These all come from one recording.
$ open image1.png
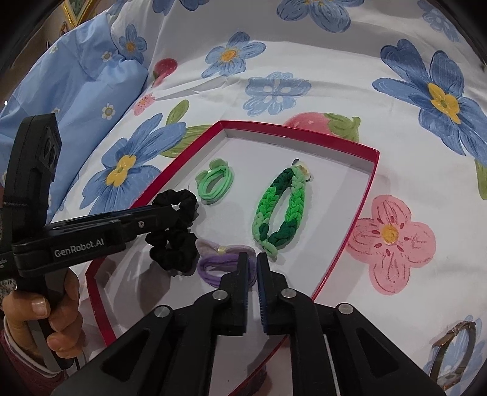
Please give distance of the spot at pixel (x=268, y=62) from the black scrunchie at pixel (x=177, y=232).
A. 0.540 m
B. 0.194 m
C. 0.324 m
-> C
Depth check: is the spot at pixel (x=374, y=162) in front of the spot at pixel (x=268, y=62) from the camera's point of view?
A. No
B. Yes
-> B
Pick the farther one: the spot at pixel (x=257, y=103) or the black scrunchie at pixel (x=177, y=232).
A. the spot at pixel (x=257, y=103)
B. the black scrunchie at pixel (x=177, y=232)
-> A
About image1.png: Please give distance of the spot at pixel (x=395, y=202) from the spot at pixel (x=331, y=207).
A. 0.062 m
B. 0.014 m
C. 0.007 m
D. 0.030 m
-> A
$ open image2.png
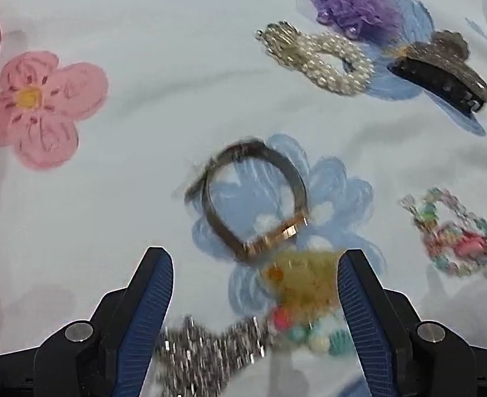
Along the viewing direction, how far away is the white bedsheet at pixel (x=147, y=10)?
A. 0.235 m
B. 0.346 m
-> A
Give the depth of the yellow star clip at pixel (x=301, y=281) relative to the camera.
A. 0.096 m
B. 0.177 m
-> B
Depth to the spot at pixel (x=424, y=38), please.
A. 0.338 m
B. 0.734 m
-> A
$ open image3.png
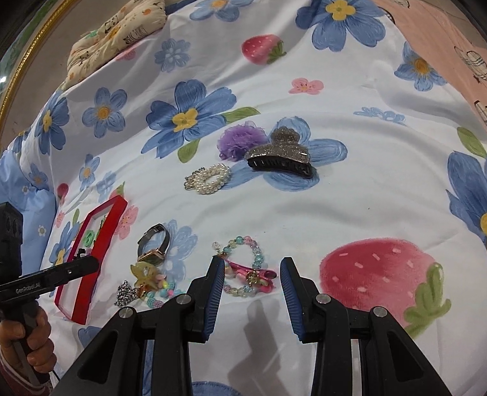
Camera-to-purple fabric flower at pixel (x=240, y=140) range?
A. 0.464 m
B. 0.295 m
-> B
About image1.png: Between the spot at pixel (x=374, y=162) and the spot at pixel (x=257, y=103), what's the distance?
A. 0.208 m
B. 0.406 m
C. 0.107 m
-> A
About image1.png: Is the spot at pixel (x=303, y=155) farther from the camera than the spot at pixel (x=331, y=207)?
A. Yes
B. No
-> A
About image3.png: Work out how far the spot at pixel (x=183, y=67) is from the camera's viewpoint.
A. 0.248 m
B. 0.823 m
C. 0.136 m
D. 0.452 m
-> D
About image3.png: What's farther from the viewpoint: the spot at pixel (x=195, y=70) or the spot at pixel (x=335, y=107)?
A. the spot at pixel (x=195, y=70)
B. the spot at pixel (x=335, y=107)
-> A
